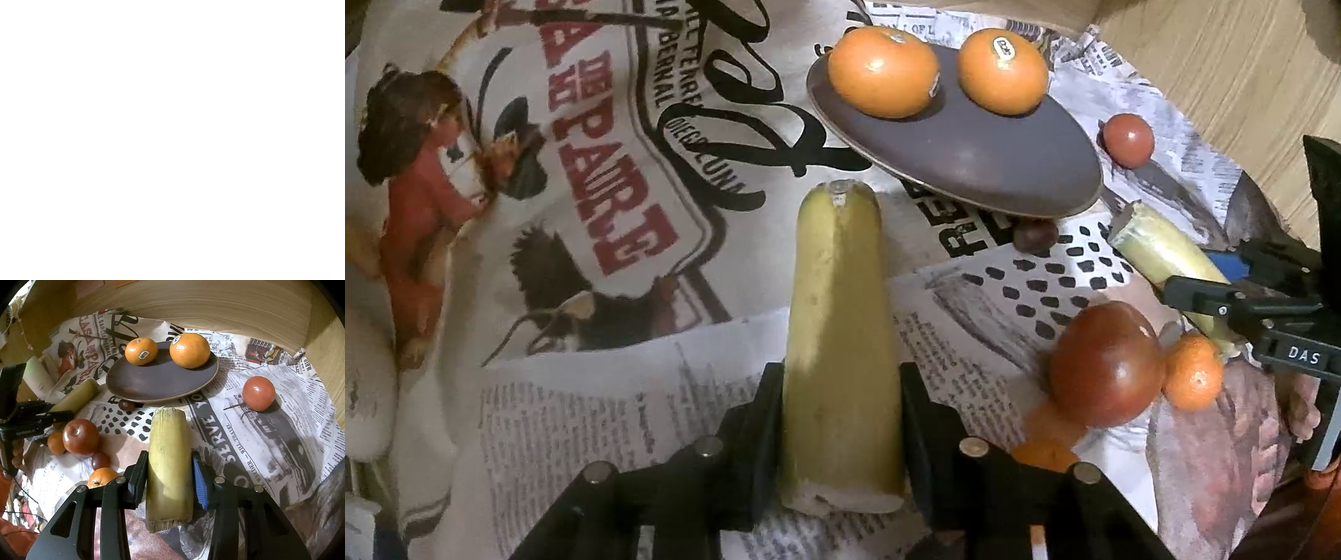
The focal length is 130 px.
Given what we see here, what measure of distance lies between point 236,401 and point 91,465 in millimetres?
202

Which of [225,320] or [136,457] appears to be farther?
[225,320]

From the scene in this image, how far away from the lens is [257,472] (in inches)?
4.12

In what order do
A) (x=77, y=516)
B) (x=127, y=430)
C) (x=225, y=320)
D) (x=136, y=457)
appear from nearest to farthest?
(x=77, y=516)
(x=136, y=457)
(x=127, y=430)
(x=225, y=320)

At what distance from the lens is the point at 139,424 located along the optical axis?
16.3cm

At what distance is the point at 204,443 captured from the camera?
0.14 meters

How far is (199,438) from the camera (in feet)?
0.47

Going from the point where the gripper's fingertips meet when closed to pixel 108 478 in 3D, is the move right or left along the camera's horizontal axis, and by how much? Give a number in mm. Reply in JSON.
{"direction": "left", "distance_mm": 53}

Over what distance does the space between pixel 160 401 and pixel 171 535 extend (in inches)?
5.61

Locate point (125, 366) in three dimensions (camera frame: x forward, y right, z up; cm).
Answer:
(23.8, -8.6, 11.3)

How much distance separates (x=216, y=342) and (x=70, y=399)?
342 mm

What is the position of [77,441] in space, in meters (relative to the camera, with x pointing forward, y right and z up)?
(0.118, -0.098, -0.021)

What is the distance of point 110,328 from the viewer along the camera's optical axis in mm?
237

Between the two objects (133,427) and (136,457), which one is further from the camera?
(133,427)

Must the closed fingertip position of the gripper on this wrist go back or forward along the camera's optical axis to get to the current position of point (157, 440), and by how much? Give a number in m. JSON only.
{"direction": "back", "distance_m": 0.027}

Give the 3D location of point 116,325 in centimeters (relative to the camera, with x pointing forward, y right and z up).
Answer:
(23.6, -12.5, 23.2)

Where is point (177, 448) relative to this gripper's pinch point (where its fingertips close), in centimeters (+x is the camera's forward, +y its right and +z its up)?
(-3.3, 0.5, 1.7)

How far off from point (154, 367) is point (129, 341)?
0.473 ft

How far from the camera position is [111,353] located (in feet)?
0.97

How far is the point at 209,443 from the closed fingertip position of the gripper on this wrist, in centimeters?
4.7

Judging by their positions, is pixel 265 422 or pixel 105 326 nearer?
pixel 265 422

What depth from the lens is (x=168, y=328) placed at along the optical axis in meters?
0.27

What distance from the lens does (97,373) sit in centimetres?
26.6

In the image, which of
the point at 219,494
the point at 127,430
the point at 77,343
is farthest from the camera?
the point at 77,343

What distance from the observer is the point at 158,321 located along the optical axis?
10.12 inches

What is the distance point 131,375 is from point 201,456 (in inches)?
7.22

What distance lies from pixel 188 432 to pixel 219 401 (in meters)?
0.08
